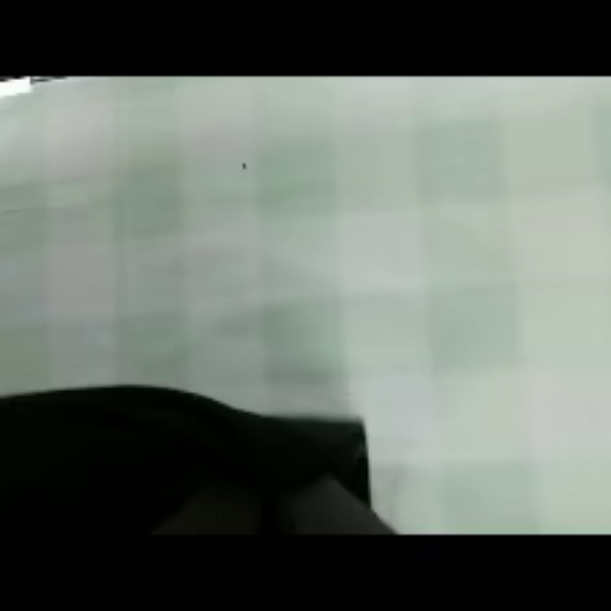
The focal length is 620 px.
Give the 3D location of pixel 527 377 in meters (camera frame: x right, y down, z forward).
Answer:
(0.118, 0.017, 0.282)

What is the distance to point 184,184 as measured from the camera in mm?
327

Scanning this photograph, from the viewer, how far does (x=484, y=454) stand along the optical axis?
0.932ft

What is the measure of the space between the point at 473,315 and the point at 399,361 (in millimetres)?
40

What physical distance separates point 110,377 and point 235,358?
0.225 feet

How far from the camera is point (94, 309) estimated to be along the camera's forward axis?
33.5 cm

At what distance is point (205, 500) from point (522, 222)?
0.702ft

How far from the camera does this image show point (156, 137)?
33.3 cm

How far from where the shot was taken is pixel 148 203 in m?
0.332

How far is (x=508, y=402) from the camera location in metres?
0.283

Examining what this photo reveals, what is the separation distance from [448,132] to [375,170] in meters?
0.039

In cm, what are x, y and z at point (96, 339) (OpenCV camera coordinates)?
(-9.0, 0.0, 33.4)

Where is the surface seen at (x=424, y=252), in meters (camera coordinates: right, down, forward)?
(0.076, -0.042, 0.297)

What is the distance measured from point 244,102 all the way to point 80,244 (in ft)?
0.377

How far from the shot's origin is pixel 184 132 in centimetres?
33.0

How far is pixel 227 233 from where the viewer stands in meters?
0.320

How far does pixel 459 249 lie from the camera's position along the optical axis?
294 millimetres

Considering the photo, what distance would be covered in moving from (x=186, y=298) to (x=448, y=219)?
0.444 feet
